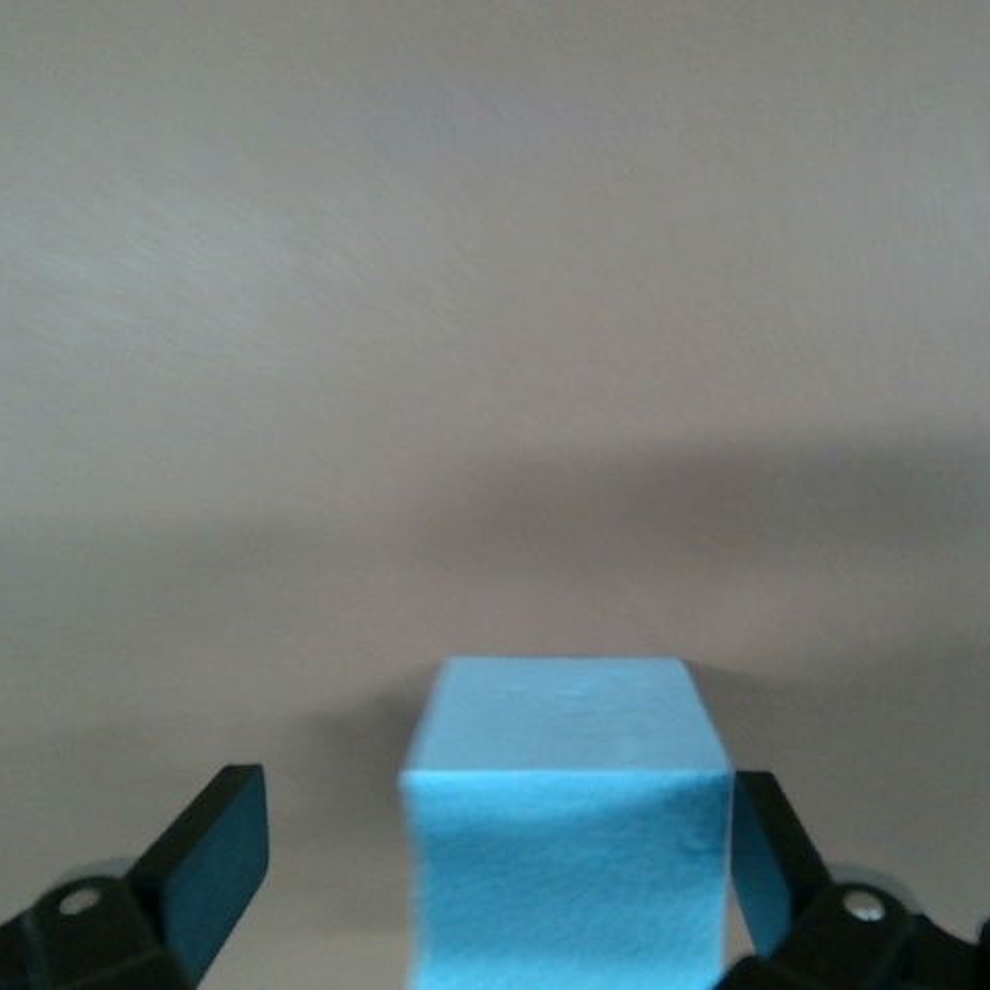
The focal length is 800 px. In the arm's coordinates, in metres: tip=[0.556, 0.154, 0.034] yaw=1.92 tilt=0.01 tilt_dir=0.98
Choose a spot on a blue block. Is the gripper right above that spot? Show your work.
Blue block: pixel (566, 784)
Going straight down, the gripper lands at: (507, 788)
Offset right in the picture ≈ 0.012 m
Offset up in the picture ≈ 0.009 m
Picture right, in the arm's axes = (cos(yaw), sin(yaw)) = (cos(1.92), sin(1.92)) = (-0.342, 0.940)
Picture up, in the arm's axes = (-sin(yaw), cos(yaw)) = (-0.940, -0.342)
Move = offset right × picture right + offset up × picture up = 0.012 × (-0.342, 0.940) + 0.009 × (-0.940, -0.342) = (-0.013, 0.008) m
New position = tip + move = (0.556, 0.154) + (-0.013, 0.008) = (0.543, 0.162) m
Distance to move = √((-0.013)² + 0.008²) = 0.015 m
Lined up (within 0.02 m)? 0.015 < 0.02, so yes
